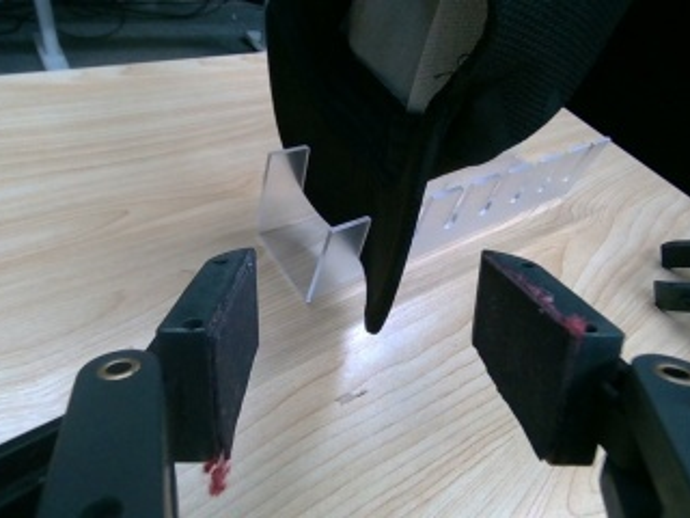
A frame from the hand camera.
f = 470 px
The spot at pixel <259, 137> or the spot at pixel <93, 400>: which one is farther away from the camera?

the spot at pixel <259, 137>

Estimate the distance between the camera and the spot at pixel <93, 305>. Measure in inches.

9.9 inches

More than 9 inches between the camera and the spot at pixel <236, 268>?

no

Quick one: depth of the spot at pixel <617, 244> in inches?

16.7 inches

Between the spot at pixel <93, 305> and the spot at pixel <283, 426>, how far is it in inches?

4.9 inches

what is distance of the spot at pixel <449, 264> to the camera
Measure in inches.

13.7 inches

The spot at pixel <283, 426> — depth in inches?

9.3 inches

